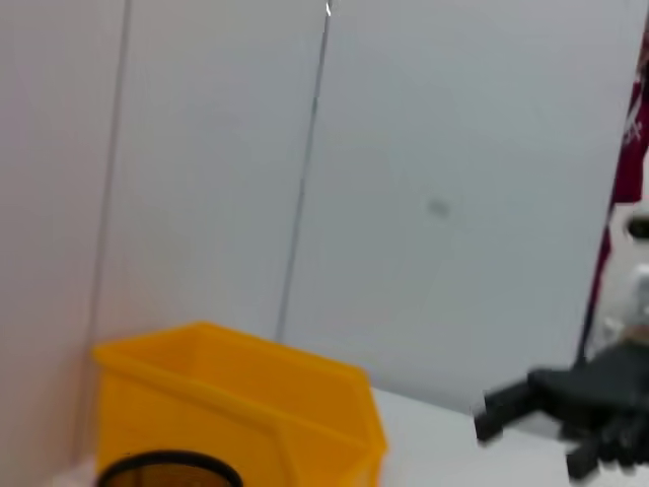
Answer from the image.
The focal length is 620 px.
please estimate depth for the point at (68,239) Around 0.480 m.
please estimate depth for the point at (464,83) Around 0.769 m.
please estimate depth for the point at (358,152) Around 0.824 m.
please estimate depth for the point at (204,354) Around 0.596 m.
please estimate depth for the point at (413,78) Around 0.789 m.
please estimate depth for the point at (567,98) Around 0.736 m.
